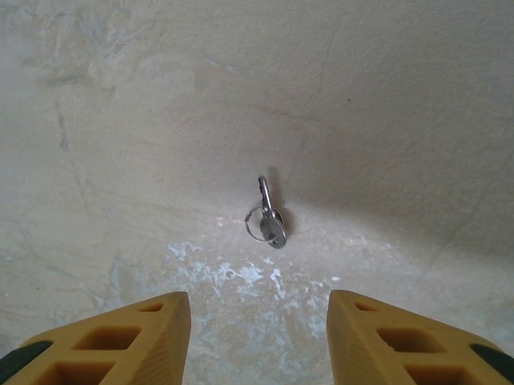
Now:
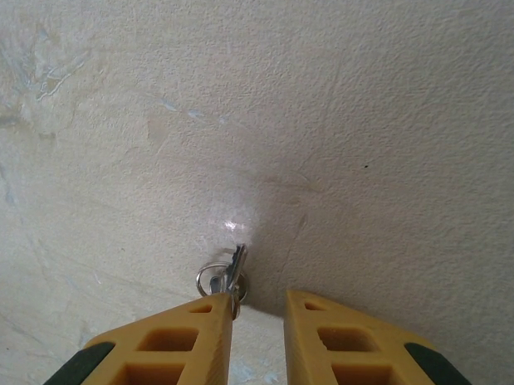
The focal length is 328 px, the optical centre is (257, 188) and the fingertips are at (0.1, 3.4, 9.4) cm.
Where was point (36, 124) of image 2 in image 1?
[99, 80]
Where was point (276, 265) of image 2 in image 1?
[284, 178]
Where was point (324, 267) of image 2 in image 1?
[320, 176]
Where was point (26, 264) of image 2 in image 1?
[70, 202]
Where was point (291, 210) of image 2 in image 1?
[297, 135]
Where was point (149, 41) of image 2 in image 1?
[203, 15]
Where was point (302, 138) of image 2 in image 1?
[307, 82]
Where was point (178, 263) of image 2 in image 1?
[208, 186]
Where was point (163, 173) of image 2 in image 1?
[203, 114]
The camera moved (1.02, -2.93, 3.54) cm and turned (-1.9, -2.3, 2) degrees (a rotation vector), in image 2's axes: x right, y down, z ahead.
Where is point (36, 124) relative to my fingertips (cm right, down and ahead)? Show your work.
Match in image 1: (99, 80)
Lens distortion: small
Without the rotation = (99, 80) rotated by (1.9, 2.3, -2) degrees = (109, 75)
Disparity in x = 109 - 36 = 73 px
Pixels from centre = 109 - 257 = -148 px
Depth = (focal length * move right - pixels from centre * move ahead) / disparity = (328 * 1.02 - (-148) * 3.54) / 73 = (334.56 - (-523.92)) / 73 = 858.48 / 73 = 11.8 cm
Right of the camera = (x - centre x) * depth / focal length = (36 - 257) * 11.8 / 328 = -8.0 cm
Down from the camera = (y - centre y) * depth / focal length = (124 - 188) * 11.8 / 328 = -2.3 cm
From the fingertips = (right, down, depth) - fingertips = (-8.0, -2.3, 11.8) - (0.1, 3.4, 9.4) = (-8.1, -5.7, 2.4) cm
Between the fingers? no
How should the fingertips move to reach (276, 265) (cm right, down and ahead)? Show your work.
Match in image 1: (284, 178)
Lens distortion: small
Without the rotation = (284, 178) rotated by (1.9, 2.3, -2) degrees = (297, 166)
Disparity in y = 166 - 265 = -99 px
Pixels from centre = 166 - 188 = -22 px
Depth = (focal length * move down - pixels from centre * move ahead) / disparity = (328 * (-2.93) - (-22) * 3.54) / (-99) = (-961.04 - (-77.88)) / (-99) = -883.16 / (-99) = 8.9 cm
Right of the camera = (x - centre x) * depth / focal length = (276 - 257) * 8.9 / 328 = 0.5 cm
Down from the camera = (y - centre y) * depth / focal length = (265 - 188) * 8.9 / 328 = 2.1 cm
From the fingertips = (right, down, depth) - fingertips = (0.5, 2.1, 8.9) - (0.1, 3.4, 9.4) = (0.4, -1.3, -0.5) cm
Between the fingers? maybe
